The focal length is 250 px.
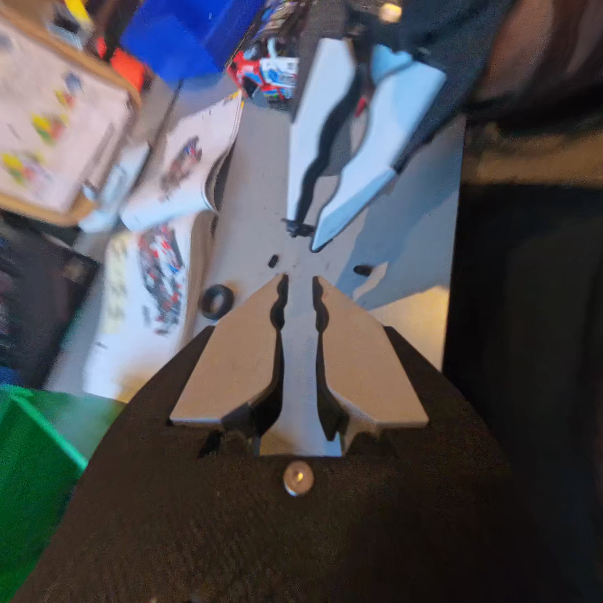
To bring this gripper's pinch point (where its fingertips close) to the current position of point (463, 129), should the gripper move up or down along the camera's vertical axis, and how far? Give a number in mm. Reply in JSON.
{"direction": "up", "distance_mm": 137}

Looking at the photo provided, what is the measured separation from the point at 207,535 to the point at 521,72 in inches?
9.69

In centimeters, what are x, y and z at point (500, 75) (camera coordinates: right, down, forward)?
(11.2, -12.8, 14.3)

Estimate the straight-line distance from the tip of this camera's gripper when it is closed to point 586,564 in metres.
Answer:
0.28

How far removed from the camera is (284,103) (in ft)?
1.17

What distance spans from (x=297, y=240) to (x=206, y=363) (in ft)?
0.72

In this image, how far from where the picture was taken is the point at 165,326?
31.9cm

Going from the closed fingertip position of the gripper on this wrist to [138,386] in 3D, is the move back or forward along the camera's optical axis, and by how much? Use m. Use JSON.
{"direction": "forward", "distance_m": 0.161}

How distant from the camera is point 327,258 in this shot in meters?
0.25

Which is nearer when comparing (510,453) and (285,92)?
(510,453)

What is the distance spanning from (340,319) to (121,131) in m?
0.61

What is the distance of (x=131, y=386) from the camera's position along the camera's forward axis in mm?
321

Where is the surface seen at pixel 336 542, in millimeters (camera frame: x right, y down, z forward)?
(6, 40, 42)

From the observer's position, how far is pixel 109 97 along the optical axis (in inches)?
19.08

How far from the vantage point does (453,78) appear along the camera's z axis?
0.357 feet

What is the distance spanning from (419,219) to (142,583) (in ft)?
0.81

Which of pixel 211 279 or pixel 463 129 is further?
pixel 211 279

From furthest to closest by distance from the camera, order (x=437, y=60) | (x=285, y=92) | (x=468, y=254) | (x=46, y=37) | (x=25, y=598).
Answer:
1. (x=46, y=37)
2. (x=285, y=92)
3. (x=468, y=254)
4. (x=437, y=60)
5. (x=25, y=598)

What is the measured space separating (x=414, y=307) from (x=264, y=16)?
0.47 m

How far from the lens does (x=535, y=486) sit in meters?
0.20

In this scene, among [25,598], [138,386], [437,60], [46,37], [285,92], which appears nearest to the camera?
[25,598]

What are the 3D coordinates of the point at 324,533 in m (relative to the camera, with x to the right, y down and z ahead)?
(0.004, 0.039, 0.043)

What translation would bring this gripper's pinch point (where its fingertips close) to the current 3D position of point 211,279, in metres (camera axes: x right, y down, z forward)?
(-0.116, -0.013, 0.174)

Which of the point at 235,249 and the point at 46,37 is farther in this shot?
the point at 46,37

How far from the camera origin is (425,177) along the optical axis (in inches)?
9.02

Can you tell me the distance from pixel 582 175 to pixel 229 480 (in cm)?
114.4

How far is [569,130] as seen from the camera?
2.557 feet
